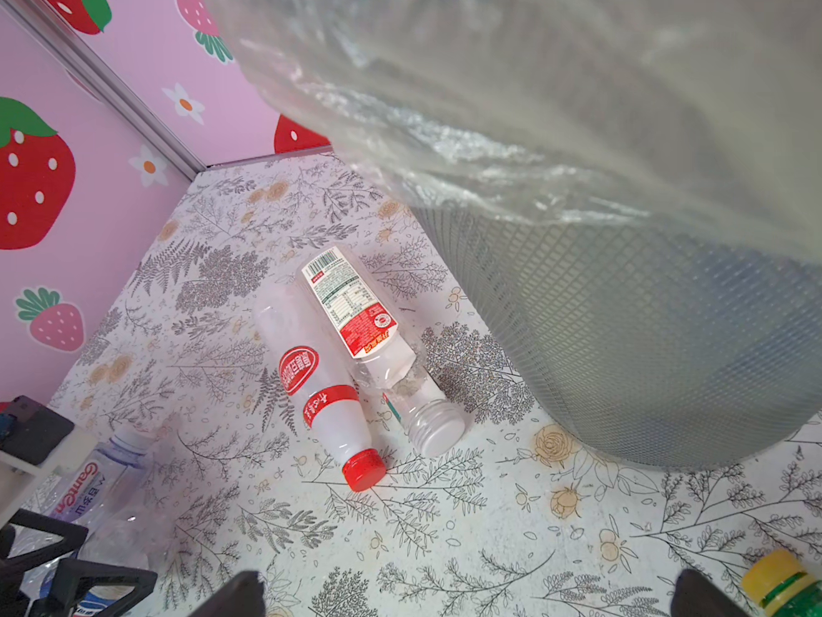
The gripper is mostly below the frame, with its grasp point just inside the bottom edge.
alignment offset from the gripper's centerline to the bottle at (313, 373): Left 124mm; down 82mm.
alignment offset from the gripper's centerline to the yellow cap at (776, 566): Right 158mm; down 96mm.
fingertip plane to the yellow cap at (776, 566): 82mm.
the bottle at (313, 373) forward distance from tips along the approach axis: 248mm.
